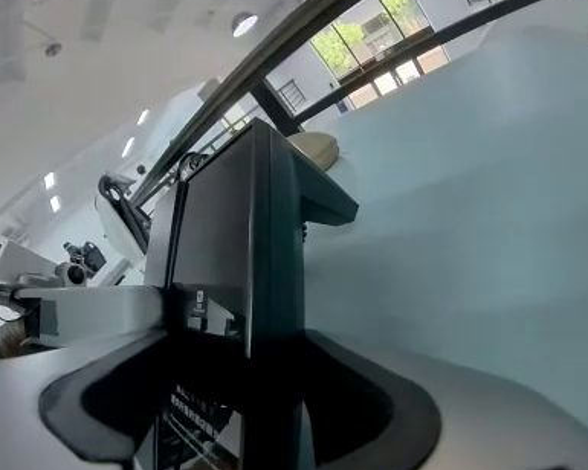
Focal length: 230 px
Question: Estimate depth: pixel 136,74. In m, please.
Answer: I'd estimate 2.866 meters.

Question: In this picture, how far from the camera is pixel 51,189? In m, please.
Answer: Approximately 3.539 meters.

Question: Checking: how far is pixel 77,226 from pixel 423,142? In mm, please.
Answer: It's about 6946 millimeters.

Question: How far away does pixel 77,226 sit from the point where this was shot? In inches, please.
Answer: 168.7 inches.

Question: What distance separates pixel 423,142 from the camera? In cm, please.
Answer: Depth: 25.6 centimeters.

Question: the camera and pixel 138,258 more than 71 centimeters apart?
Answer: Yep

